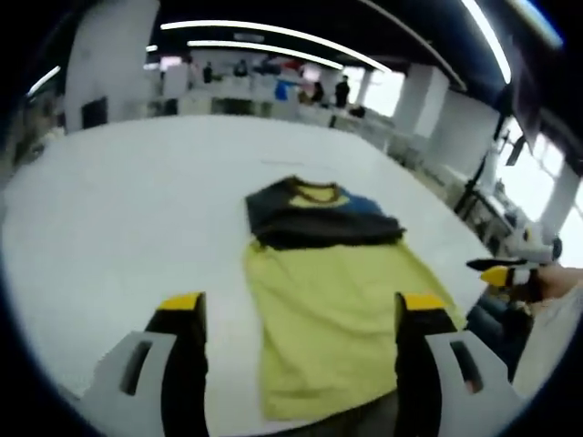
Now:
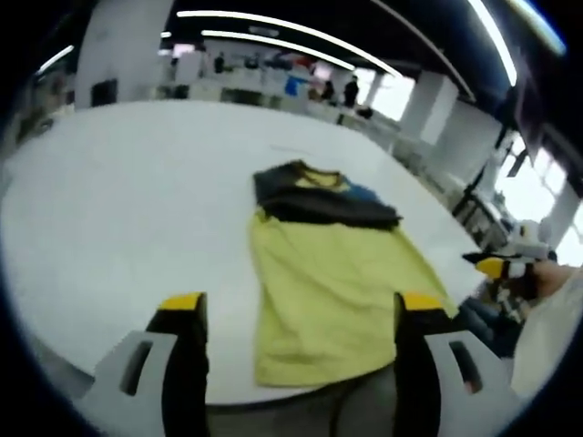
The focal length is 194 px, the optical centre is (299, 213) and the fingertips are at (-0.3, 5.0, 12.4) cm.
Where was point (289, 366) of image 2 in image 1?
[293, 401]
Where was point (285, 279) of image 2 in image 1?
[284, 314]
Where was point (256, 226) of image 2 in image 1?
[251, 257]
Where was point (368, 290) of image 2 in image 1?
[373, 317]
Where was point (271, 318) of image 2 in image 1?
[272, 356]
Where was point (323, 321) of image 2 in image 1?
[326, 354]
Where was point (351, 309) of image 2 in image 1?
[354, 338]
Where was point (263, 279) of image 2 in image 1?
[262, 315]
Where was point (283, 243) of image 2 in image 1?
[281, 275]
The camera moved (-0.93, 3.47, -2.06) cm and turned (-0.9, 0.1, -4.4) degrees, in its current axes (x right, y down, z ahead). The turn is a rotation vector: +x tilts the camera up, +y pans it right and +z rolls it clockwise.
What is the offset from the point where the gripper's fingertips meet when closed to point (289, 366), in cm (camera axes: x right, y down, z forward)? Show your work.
In image 1: (293, 401)
Lens distortion: too large to triangulate
Estimated depth: about 15.0 cm
Right of the camera: about -1.0 cm
Down from the camera: about 15.4 cm
From the fingertips = (right, down, depth) - fingertips = (-1.0, 15.4, 15.0) - (-0.3, 5.0, 12.4) = (-0.7, 10.4, 2.6) cm
If I closed now, would that point be between the fingertips? no
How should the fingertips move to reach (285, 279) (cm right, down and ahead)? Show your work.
In image 1: (284, 314)
Lens distortion: too large to triangulate
Estimated depth: about 22.8 cm
Right of the camera: about -1.7 cm
Down from the camera: about 8.2 cm
From the fingertips = (right, down, depth) - fingertips = (-1.7, 8.2, 22.8) - (-0.3, 5.0, 12.4) = (-1.4, 3.2, 10.4) cm
If I closed now, would that point be between the fingertips? no
